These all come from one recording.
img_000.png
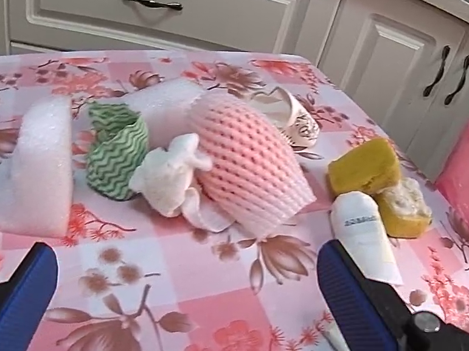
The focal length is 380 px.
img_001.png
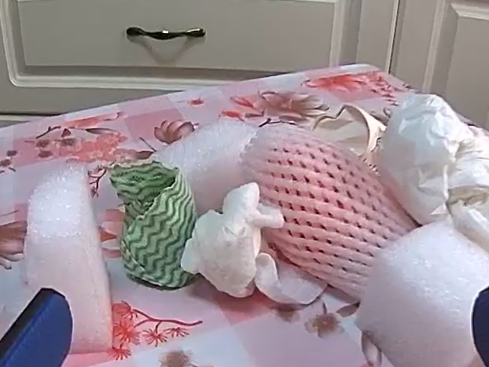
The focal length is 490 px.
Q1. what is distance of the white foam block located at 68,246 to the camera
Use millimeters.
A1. approx. 204 mm

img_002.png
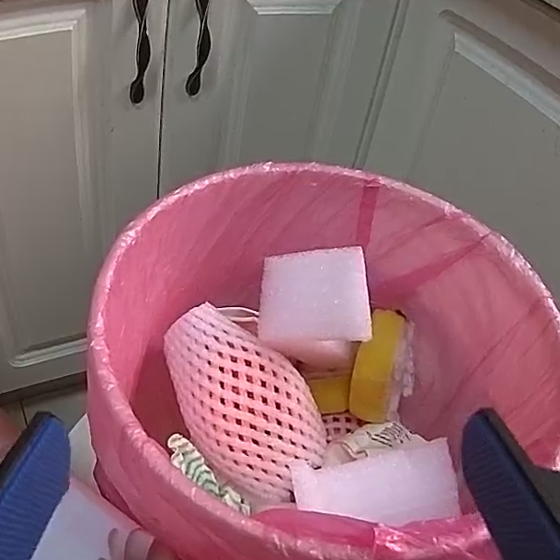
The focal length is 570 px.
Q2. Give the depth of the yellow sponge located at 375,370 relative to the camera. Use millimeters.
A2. approx. 337 mm

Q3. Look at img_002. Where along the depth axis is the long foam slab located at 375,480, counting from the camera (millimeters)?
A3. approx. 271 mm

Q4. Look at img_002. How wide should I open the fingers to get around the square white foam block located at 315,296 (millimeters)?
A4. approx. 65 mm

